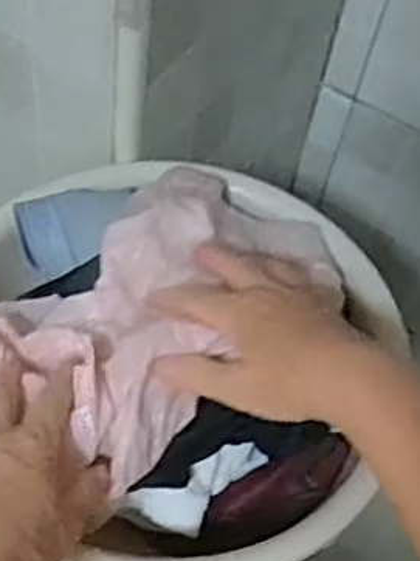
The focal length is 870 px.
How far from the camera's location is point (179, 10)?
0.60 m

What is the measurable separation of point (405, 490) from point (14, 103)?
45.9 centimetres

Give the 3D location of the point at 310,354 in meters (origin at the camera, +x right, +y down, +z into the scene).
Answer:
(0.049, 0.037, 0.431)

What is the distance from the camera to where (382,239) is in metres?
1.08

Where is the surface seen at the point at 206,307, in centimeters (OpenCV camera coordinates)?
(-0.2, 1.6, 50.3)

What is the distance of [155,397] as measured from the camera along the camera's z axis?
49.5 cm

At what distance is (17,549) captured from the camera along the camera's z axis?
0.38 meters

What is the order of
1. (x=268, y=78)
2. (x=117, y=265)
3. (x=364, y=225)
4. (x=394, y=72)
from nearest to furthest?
(x=117, y=265)
(x=268, y=78)
(x=394, y=72)
(x=364, y=225)

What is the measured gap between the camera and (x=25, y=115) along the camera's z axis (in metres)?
0.71

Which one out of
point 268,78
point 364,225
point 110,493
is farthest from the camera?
point 364,225

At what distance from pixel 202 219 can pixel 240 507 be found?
188 mm

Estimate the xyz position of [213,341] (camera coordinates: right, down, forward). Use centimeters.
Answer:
(0.2, 3.5, 49.8)

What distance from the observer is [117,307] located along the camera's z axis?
1.757ft

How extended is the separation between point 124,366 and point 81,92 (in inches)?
9.63

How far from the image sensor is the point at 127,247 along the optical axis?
552 mm

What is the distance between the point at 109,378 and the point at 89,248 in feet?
0.42

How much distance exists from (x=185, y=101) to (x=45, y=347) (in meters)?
0.26

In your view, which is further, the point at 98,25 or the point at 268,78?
the point at 268,78

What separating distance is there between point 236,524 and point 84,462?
13.1 centimetres

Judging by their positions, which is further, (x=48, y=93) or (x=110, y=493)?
(x=48, y=93)

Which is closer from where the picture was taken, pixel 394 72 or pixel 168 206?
pixel 168 206

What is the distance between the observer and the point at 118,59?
0.60 meters

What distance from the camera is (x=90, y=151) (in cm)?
68.7
